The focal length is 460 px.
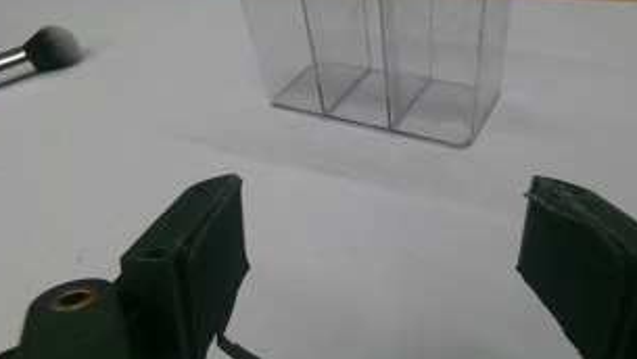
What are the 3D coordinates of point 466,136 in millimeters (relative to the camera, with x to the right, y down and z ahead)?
(72, -21, 216)

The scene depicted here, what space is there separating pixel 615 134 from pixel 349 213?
0.14 metres

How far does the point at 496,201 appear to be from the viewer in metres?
0.19

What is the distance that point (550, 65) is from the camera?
0.27 meters

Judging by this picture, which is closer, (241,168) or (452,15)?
(452,15)

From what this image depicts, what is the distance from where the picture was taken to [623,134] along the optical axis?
212mm

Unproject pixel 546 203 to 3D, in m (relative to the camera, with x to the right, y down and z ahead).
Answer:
(0.045, 0.005, 0.087)

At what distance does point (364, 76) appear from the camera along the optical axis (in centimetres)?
22.5

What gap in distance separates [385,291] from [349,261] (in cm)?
2.0

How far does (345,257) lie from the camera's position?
18.6cm

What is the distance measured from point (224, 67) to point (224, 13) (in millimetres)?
107

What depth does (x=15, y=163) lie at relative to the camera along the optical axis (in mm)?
279

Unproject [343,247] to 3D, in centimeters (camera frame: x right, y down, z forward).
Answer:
(1.1, 2.9, 19.0)

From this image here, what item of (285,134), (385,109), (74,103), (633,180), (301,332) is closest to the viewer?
(301,332)

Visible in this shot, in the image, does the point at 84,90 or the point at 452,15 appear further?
the point at 84,90

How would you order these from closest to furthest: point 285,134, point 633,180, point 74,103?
point 633,180
point 285,134
point 74,103

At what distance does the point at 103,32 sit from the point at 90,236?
26.7 cm

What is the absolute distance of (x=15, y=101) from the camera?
342 millimetres

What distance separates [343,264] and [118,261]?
0.10m

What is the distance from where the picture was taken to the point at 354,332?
16.0 centimetres

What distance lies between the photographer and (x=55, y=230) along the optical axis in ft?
0.75

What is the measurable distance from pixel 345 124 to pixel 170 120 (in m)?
0.11

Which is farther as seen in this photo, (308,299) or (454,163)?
(454,163)
